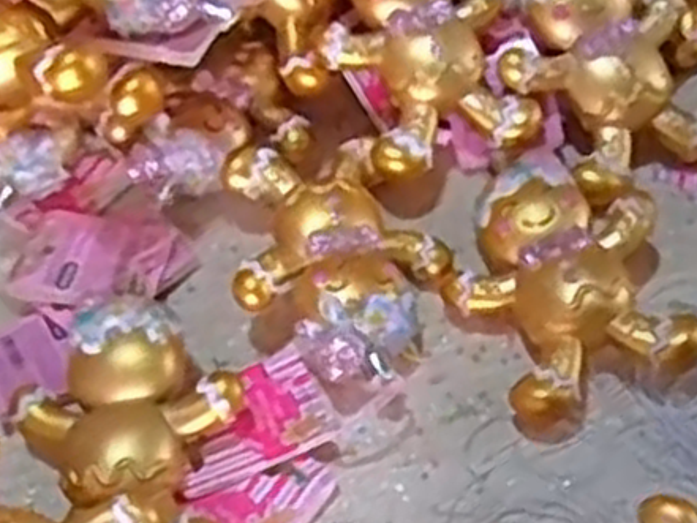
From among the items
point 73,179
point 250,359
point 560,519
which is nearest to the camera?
point 560,519

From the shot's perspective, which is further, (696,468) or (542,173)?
(542,173)

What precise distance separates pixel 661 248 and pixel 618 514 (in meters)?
0.12

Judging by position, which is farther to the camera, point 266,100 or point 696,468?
point 266,100

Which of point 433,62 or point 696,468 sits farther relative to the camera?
point 433,62

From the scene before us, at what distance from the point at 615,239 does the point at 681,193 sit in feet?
0.19

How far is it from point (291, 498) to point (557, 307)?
11.9 cm

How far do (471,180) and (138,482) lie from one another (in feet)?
0.64

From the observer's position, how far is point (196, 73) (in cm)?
48.9

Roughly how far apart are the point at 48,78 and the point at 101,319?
86 mm

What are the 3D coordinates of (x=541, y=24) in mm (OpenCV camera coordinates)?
(80, -97, 476)

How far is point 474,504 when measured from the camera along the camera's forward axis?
39.1 centimetres

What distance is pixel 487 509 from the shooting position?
0.39 metres

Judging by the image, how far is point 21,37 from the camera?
1.375 ft

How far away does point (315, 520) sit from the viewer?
38.9 centimetres

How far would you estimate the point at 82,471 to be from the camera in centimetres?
38.0

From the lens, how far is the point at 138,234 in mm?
458

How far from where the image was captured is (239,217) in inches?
19.11

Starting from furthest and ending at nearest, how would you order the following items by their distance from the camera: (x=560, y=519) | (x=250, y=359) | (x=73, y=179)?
(x=73, y=179) > (x=250, y=359) > (x=560, y=519)

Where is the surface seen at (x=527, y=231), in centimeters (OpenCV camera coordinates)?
(6.9, -1.1, 43.2)

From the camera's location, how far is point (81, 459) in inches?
15.36

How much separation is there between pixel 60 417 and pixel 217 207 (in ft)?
0.41

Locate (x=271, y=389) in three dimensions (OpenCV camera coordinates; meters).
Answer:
(-0.029, 0.049, 0.419)
